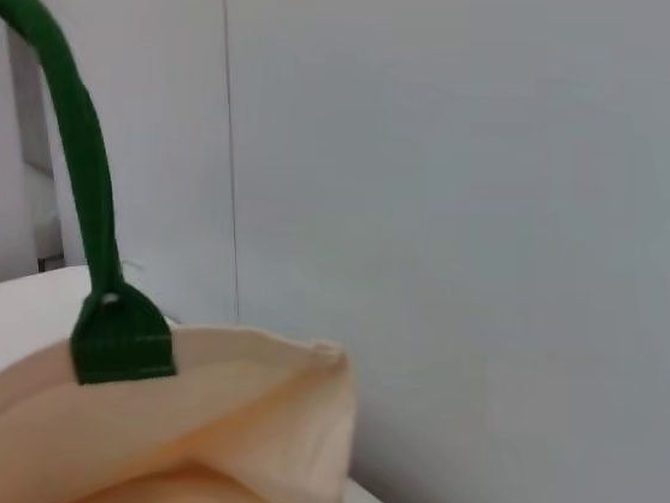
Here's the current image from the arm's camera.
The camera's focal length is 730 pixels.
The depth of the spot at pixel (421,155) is 0.420 m.
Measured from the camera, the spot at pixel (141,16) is 0.633 m away.
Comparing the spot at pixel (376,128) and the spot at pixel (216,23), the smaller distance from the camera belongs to the spot at pixel (376,128).
